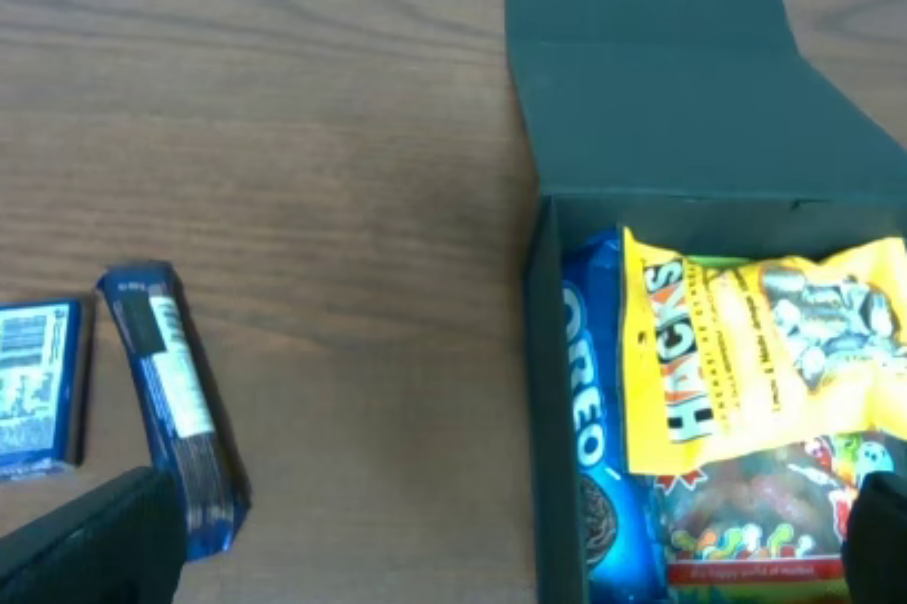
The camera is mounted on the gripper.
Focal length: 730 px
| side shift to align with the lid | right 9.4cm |
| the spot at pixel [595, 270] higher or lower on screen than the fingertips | higher |
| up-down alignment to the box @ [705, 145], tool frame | down 4.0cm |
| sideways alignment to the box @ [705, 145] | right 10.0cm |
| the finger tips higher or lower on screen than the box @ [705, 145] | lower |
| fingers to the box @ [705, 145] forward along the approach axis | 28.5cm |
